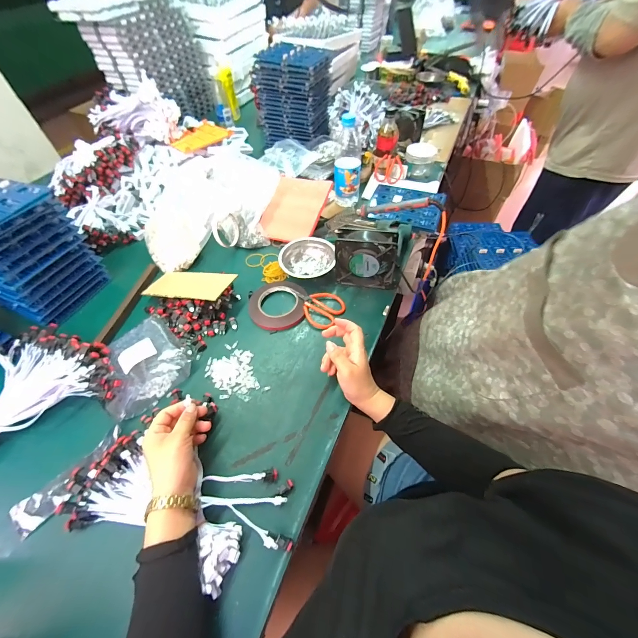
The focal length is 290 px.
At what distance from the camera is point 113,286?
69.7 centimetres

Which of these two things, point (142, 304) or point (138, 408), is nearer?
point (138, 408)

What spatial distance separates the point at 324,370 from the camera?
0.492 meters

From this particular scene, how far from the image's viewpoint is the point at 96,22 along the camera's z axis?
0.952 metres

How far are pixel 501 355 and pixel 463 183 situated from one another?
1.743m

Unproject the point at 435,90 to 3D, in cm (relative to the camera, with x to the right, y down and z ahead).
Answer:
(55.8, -109.5, 141.0)

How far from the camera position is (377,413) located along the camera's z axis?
0.447 metres

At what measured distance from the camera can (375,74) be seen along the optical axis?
1563mm

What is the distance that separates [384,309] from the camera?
613 millimetres

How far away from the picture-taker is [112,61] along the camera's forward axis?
1.045 meters

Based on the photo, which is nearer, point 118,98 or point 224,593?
point 224,593

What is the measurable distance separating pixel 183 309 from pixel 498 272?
2.094 feet

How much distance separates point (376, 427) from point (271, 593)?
0.779 feet

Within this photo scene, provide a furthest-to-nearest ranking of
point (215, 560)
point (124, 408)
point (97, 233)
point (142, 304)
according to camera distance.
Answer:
point (97, 233) > point (142, 304) > point (124, 408) > point (215, 560)

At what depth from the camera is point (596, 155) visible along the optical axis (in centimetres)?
100.3

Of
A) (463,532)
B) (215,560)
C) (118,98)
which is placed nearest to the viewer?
(463,532)

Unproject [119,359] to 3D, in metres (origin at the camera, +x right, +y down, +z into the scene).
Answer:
(-0.357, 0.072, 0.527)

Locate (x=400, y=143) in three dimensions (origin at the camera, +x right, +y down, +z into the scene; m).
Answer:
(0.283, -0.612, 1.025)

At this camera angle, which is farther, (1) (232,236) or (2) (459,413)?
(1) (232,236)

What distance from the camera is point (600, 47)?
81.8 centimetres

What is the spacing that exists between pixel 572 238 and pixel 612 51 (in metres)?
0.829

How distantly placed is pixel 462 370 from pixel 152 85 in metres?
1.176

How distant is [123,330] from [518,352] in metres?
0.724
